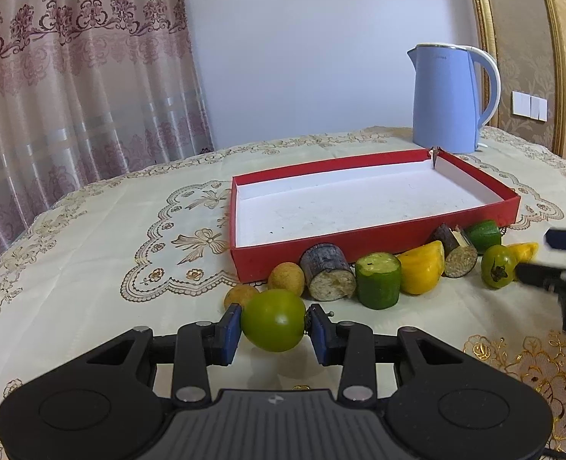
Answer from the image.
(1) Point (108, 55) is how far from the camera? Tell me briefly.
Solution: Estimated at 28.7 inches.
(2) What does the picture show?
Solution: A black gripper holds a round green item over a patterned tablecloth, with a tray, assorted produce and a pitcher beyond it.
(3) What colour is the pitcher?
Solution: Light blue
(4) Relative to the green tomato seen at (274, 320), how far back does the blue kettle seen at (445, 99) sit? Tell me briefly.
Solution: by 13.0 inches
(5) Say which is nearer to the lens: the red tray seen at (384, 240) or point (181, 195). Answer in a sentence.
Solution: The red tray seen at (384, 240) is closer to the camera.
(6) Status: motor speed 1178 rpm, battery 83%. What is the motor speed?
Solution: 1178 rpm
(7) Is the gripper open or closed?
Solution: Closed on an object
